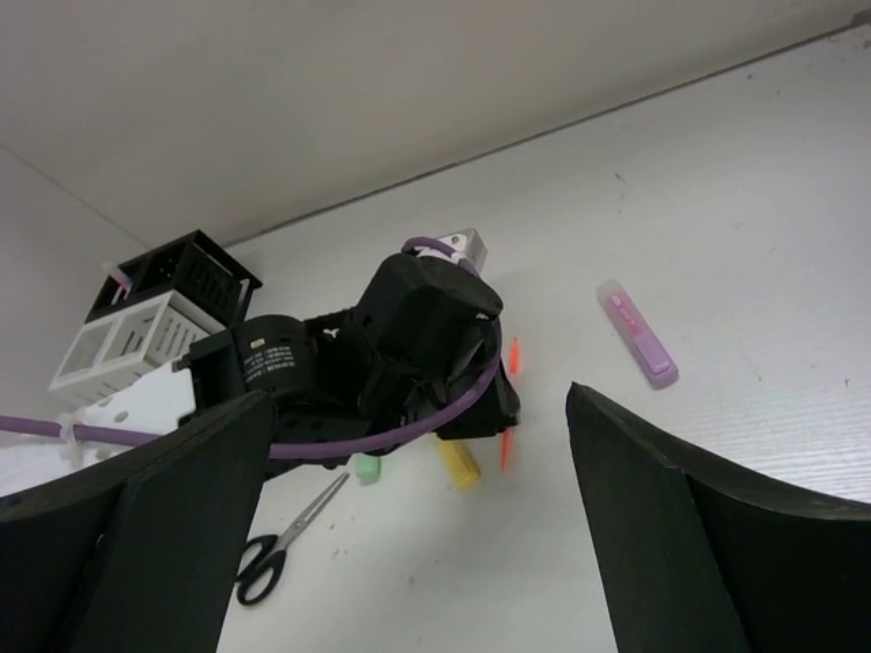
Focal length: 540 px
Is the pink marker at 658,366 to the gripper's left or to its right?
=> Right.
Relative to my fingertips, how far to the side is the yellow marker at 460,465?
=> Right: 2.6 centimetres.
How far ahead of the fingertips, along the gripper's axis, is the pink marker at 658,366?
=> 17.6 centimetres.
